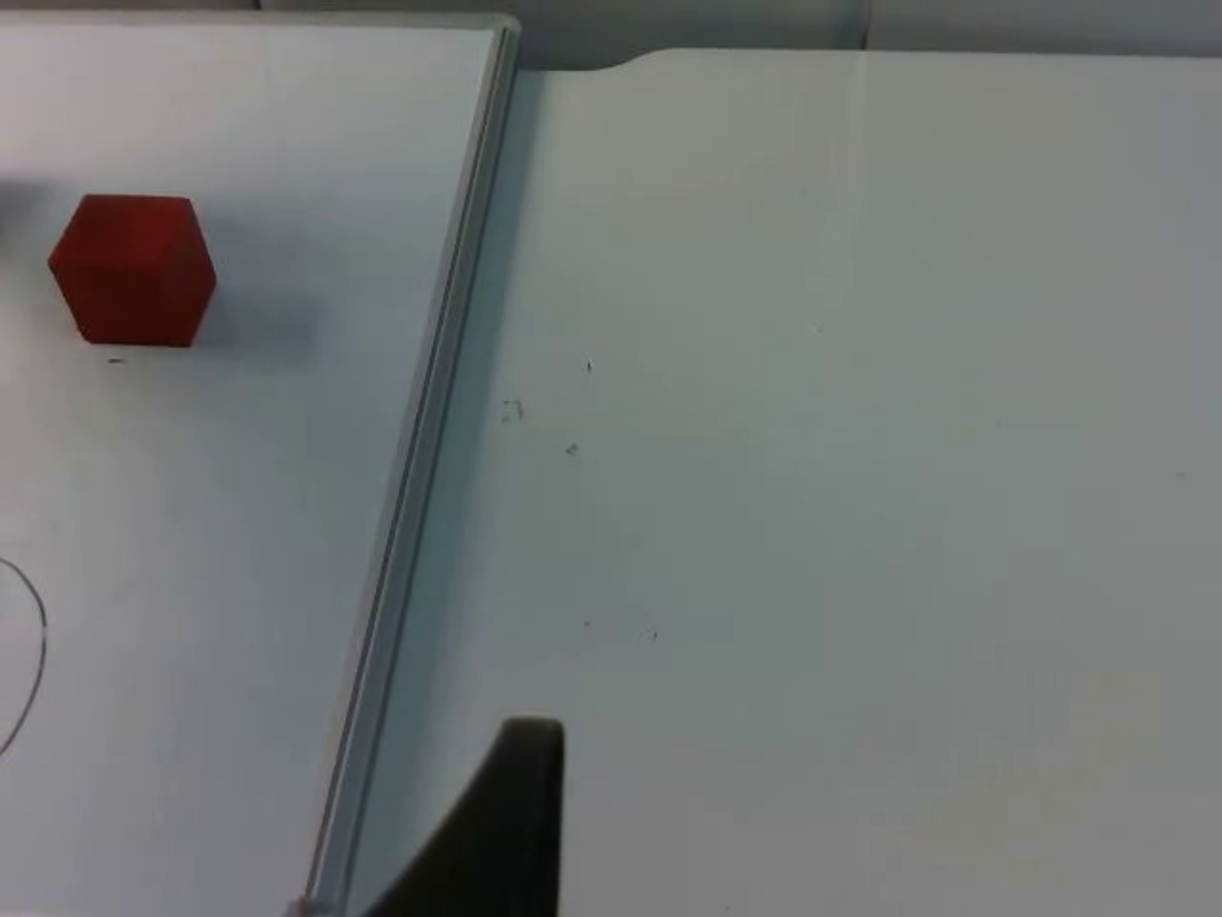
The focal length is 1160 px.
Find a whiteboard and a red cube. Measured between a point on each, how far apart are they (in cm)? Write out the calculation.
Whiteboard: at (197, 495), depth ≈ 49.2 cm
Red cube: at (128, 262), depth ≈ 50.9 cm
Difference in the image plane ≈ 10.7 cm
Depth difference = 50.9 - 49.2 = 1.7 cm
Distance = √(difference in the image plane² + depth difference²) = √(10.7² + 1.7²) = 10.8 cm
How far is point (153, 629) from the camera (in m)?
0.450
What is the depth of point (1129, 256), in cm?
58.7
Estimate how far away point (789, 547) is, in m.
0.476
